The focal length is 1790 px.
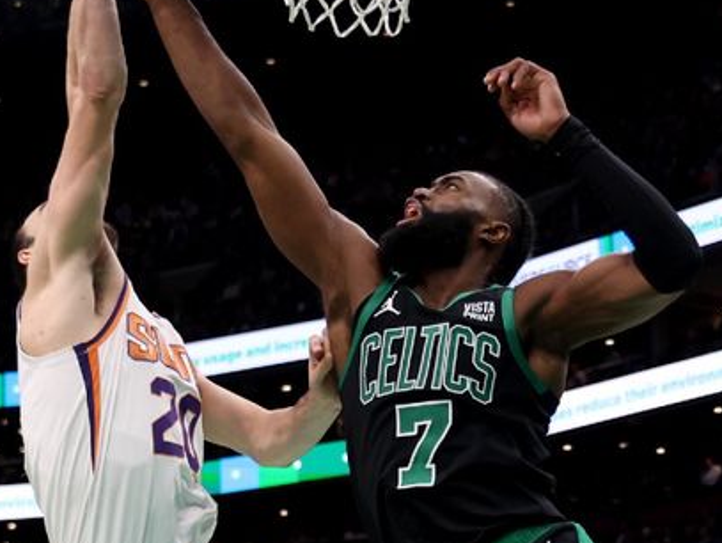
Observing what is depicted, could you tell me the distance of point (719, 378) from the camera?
22.6m

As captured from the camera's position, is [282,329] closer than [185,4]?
No

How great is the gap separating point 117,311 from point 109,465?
44cm

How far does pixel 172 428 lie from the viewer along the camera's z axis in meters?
4.89

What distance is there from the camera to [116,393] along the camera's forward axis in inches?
189

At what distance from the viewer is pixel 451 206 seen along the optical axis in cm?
443

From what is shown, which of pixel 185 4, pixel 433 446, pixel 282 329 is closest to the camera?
pixel 433 446

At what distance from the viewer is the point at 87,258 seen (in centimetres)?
488

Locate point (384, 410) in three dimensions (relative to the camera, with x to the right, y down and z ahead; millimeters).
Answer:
(54, 325, 4176)

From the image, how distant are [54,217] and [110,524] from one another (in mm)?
849

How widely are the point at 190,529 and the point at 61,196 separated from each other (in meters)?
0.97

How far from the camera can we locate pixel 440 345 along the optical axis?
13.7 ft

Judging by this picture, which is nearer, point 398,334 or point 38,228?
point 398,334

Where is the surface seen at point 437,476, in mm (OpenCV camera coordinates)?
(173, 465, 4060)

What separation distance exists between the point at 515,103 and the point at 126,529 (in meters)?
1.54

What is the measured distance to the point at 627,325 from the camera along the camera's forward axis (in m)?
4.18

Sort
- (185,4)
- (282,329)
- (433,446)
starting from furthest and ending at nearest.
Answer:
1. (282,329)
2. (185,4)
3. (433,446)

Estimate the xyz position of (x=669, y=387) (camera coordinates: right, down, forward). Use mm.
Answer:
(3966, 1495, 23146)

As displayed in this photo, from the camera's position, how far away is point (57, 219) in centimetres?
484

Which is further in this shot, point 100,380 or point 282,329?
point 282,329

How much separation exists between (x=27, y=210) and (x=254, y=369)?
755 cm

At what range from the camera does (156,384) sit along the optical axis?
4.90m

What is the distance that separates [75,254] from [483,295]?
1225mm
